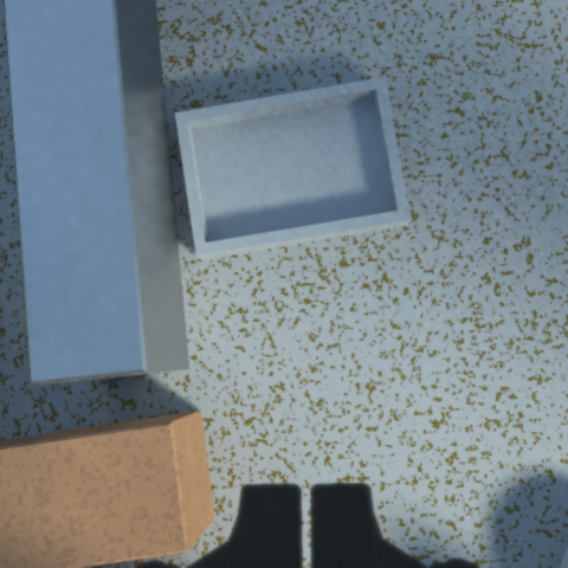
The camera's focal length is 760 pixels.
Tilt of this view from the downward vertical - 7°
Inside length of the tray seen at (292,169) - 0.064 m
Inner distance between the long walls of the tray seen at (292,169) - 0.042 m
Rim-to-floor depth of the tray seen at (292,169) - 0.008 m
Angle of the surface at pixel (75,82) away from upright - 90°
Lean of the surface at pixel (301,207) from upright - 90°
